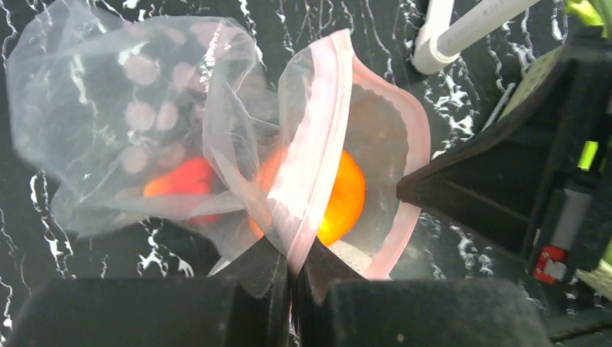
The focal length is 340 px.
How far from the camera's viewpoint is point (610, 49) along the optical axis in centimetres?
11.4

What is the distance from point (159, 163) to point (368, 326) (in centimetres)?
31.9

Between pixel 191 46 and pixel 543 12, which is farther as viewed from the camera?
pixel 543 12

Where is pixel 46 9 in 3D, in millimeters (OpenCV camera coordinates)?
(-256, -162, 324)

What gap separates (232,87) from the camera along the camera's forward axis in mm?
331

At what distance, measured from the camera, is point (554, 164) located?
134mm

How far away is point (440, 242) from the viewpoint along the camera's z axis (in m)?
0.375

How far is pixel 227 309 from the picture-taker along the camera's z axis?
35 millimetres

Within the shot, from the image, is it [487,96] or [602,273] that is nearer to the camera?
[602,273]

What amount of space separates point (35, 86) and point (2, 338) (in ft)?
0.785

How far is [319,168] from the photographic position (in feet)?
0.344

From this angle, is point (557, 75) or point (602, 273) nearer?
point (557, 75)

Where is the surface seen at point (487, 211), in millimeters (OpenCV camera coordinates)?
(94, 20, 175)

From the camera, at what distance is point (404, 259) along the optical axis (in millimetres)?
367

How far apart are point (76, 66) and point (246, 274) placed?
1.106 feet

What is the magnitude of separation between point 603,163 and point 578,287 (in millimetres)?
379

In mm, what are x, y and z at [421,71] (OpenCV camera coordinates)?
(126, -111, 370)

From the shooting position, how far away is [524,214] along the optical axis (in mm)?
160

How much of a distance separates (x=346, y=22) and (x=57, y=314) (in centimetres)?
39.5

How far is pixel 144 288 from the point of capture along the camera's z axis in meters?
0.032

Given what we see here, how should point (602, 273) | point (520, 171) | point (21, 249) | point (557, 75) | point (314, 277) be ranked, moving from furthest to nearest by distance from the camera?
point (602, 273) > point (21, 249) > point (520, 171) > point (557, 75) > point (314, 277)

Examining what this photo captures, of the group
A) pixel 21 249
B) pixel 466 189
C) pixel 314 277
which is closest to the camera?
pixel 314 277

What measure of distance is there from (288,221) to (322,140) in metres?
0.029
